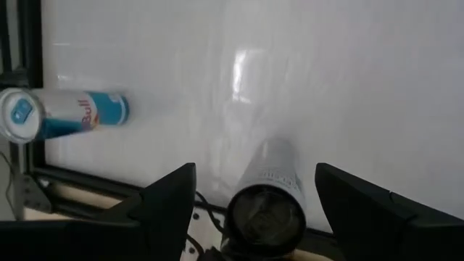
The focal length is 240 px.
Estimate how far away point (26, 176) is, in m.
0.40
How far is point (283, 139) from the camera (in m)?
0.34
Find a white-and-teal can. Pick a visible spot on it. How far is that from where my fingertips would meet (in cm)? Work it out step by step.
Where the fingertips would meet: at (256, 174), depth ≈ 11.0 cm
White-and-teal can: at (44, 114), depth ≈ 25.1 cm
Forward = object depth - fingertip depth = 25.1 - 11.0 = 14.1 cm
Right of the fingertips ≈ -21.5 cm
Down from the fingertips ≈ -3.9 cm
Total distance = √(forward² + right² + down²) = √(14.1² + (-21.5)² + (-3.9)²) = 26.0 cm
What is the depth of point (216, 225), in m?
0.34
